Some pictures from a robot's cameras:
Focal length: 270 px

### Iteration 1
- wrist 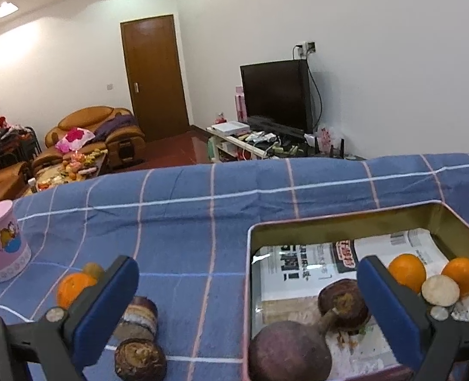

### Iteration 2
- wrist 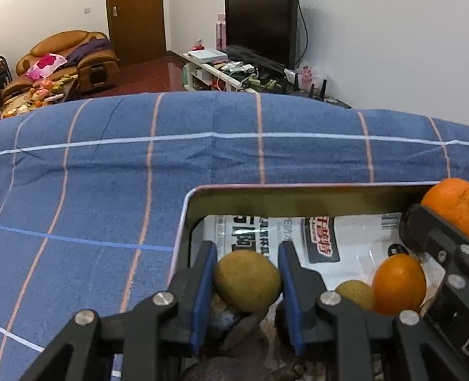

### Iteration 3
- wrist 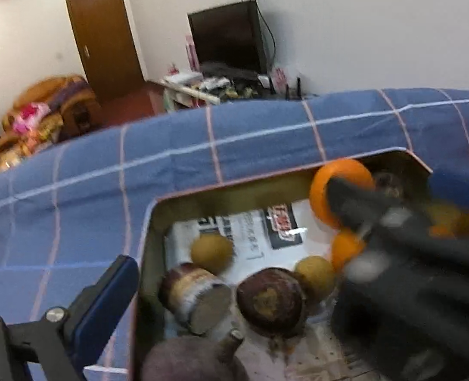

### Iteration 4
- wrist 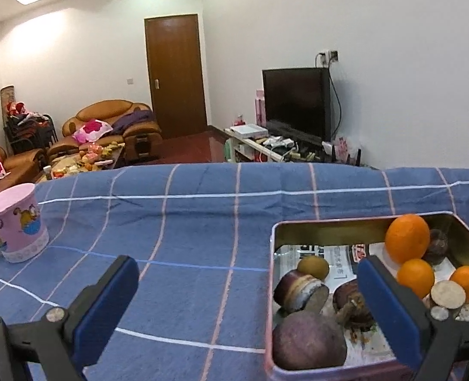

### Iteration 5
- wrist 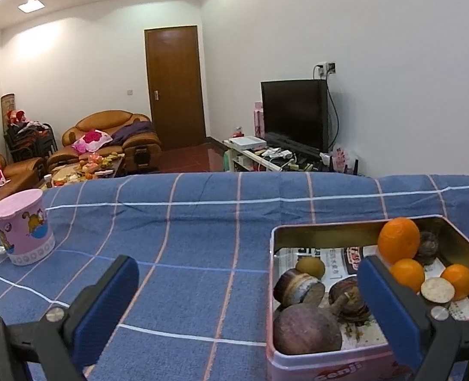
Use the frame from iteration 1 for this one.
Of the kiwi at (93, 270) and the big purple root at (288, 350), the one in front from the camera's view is the big purple root.
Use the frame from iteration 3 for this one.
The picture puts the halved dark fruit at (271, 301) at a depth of 13 cm.
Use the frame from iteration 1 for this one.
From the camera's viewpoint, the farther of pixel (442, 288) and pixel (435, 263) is pixel (435, 263).
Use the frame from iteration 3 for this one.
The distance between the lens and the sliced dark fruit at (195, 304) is 13 cm.
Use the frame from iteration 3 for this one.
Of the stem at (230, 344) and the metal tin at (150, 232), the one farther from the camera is the metal tin.
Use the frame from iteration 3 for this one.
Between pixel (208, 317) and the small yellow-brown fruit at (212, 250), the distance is 4 cm.
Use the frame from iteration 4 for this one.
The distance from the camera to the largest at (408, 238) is 19 cm.
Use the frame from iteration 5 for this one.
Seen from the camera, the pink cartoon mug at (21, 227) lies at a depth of 27 cm.
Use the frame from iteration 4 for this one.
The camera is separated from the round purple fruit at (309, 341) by 12 cm.
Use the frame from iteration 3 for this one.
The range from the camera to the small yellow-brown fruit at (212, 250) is 16 cm.
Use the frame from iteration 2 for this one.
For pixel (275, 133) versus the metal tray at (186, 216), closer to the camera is the metal tray at (186, 216).
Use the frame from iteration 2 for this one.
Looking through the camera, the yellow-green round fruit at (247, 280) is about 10 cm away.
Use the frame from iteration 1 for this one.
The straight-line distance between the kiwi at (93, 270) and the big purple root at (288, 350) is 21 cm.
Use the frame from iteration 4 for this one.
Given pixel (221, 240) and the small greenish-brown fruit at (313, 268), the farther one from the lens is pixel (221, 240).
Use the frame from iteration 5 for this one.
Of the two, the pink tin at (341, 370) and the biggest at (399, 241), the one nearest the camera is the pink tin.
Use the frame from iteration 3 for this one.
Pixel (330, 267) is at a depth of 14 cm.
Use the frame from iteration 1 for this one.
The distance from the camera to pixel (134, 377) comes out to 13 cm.
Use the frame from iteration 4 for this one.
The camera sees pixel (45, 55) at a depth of 301 cm.
